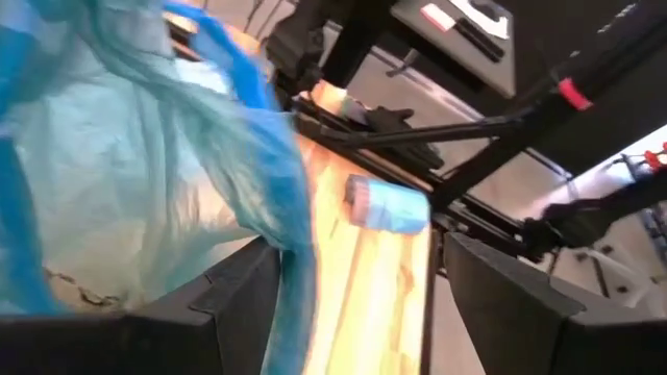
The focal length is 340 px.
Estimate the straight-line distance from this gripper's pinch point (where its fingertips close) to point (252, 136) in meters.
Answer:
0.051

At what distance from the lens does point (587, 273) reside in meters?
2.154

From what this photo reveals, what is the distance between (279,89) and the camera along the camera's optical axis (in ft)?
1.876

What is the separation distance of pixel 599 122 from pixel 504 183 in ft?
2.778

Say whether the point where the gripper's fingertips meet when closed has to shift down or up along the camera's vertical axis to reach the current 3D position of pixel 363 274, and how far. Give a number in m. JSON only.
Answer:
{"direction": "down", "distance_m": 0.111}

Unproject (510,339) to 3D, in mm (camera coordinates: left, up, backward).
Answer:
(-38, -33, -73)

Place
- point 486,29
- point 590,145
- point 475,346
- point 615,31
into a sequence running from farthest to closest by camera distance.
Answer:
point 590,145 > point 486,29 > point 615,31 > point 475,346

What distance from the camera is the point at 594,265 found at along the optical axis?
223.4 cm

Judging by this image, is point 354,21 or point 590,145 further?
point 590,145

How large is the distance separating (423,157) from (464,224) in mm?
160

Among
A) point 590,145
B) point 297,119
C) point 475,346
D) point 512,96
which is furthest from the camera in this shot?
point 590,145

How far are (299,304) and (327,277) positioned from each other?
398 mm

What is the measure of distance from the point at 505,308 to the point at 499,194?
241.8 centimetres

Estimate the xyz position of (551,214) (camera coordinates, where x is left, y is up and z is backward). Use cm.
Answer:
(-42.7, -4.6, -66.3)

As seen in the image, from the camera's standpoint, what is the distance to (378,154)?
661mm

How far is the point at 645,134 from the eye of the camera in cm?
237.5

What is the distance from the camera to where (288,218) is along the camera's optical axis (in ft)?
0.334

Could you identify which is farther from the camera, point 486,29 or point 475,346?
point 486,29

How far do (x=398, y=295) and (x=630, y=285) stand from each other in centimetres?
237.8

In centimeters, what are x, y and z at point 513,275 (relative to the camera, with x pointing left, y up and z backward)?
(-3.9, -1.9, -7.4)

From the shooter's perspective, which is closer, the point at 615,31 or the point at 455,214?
the point at 615,31

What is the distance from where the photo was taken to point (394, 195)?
0.595 metres

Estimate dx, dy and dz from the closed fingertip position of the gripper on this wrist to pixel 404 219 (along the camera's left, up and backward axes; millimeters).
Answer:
(-110, -30, -481)

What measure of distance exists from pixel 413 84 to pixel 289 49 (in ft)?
7.152

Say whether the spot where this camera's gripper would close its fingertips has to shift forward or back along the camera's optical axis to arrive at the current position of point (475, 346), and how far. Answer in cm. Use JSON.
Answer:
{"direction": "back", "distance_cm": 2.2}

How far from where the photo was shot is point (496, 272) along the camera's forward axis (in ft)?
0.253

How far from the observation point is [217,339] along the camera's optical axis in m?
0.060
